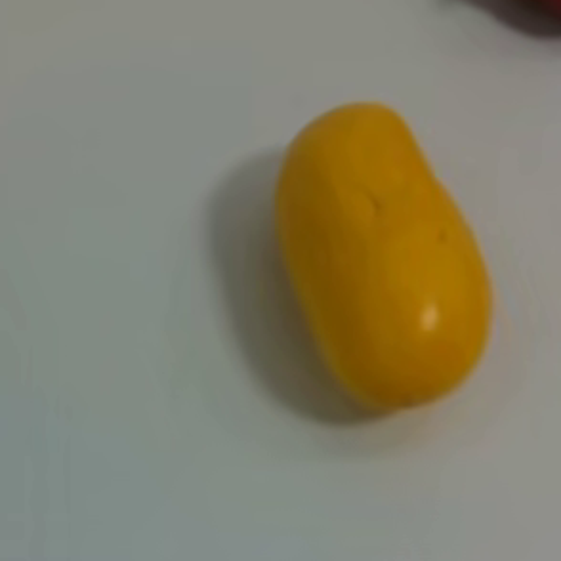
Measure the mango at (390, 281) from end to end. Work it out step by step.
Physical size: about 10.2 cm
Edge pixels: (323, 116), (438, 397)
Size in pixels = sqrt((438 - 323)^2 + (397 - 116)^2) = 304 px
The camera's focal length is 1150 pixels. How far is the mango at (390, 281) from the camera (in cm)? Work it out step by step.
Depth = focal length * physical size / size in pixels = 1150 * 10.2 / 304 = 38.6 cm
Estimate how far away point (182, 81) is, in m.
0.467
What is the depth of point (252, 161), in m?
0.449
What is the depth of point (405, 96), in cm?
46.9
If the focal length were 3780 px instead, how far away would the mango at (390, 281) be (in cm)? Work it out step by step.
Depth = focal length * physical size / size in pixels = 3780 * 10.2 / 304 = 126.8 cm
